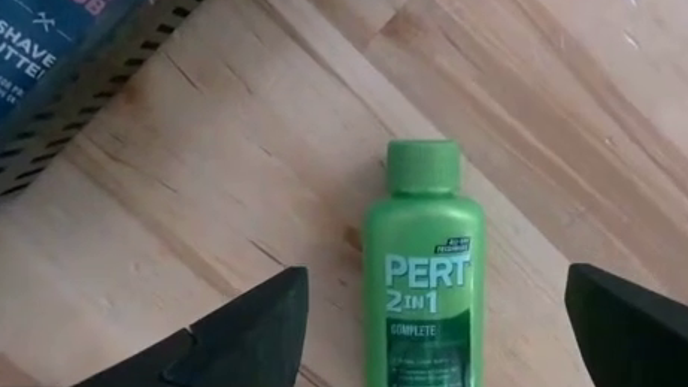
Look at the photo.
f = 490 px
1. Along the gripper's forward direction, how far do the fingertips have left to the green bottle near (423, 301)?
2.8 cm in the pointing direction.
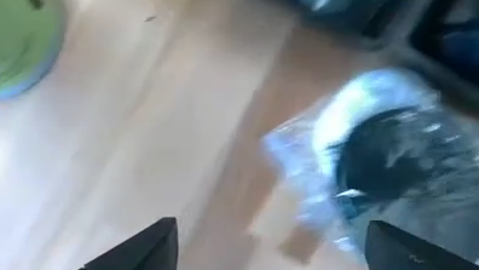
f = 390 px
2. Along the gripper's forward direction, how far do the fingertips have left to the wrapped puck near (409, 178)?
11.0 cm in the pointing direction.
